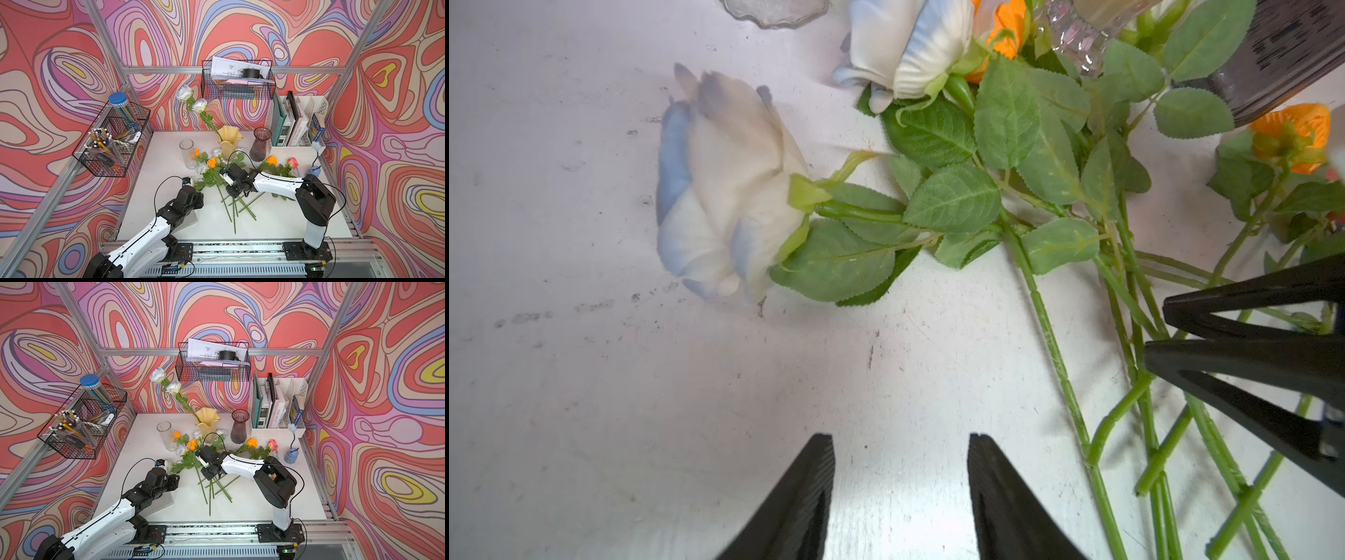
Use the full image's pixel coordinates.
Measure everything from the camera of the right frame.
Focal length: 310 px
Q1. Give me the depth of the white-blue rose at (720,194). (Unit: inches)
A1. 3.7 inches

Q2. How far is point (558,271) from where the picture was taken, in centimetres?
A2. 12.0 centimetres

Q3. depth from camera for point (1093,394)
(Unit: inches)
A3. 7.6 inches

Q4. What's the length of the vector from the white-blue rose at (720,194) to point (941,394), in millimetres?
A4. 128 millimetres

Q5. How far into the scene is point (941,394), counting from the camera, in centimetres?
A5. 16.0 centimetres

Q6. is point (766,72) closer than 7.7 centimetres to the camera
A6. no

